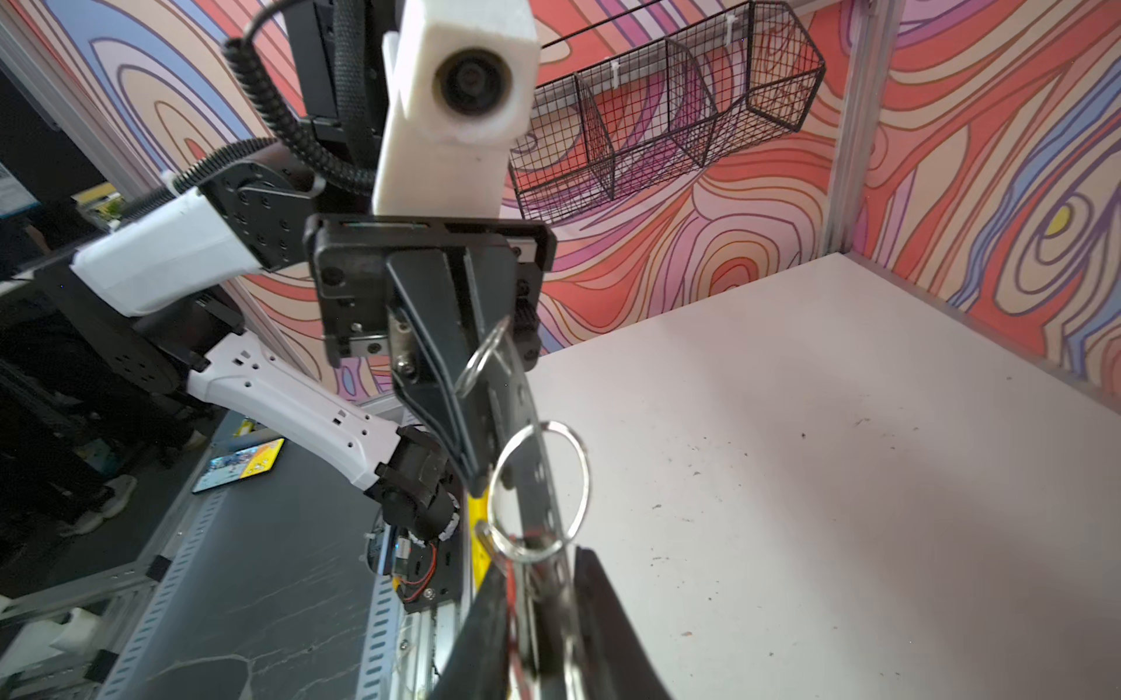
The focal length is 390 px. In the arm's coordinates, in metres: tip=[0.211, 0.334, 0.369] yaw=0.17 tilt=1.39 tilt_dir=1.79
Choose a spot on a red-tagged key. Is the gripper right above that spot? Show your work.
Red-tagged key: pixel (512, 597)
Spot straight below the gripper: below the image
Offset right in the image ≈ -0.003 m
Offset up in the image ≈ -0.009 m (measured in the arm's xy plane; from this camera angle, the point appears above the landing spot)
Image right, in the arm's axes = (cos(yaw), sin(yaw)) = (cos(0.17), sin(0.17)) = (0.986, 0.169)
Image up, in the arm's axes = (-sin(yaw), cos(yaw)) = (-0.169, 0.986)
Move = offset right × image right + offset up × image up = -0.003 × (0.986, 0.169) + (-0.009) × (-0.169, 0.986) = (-0.001, -0.009) m
Target = tip + move = (0.211, 0.334) + (-0.001, -0.009) = (0.210, 0.325) m
Length of the move = √((-0.001)² + (-0.009)²) = 0.009 m
Lined up (within 0.02 m)? 0.009 < 0.02, so yes
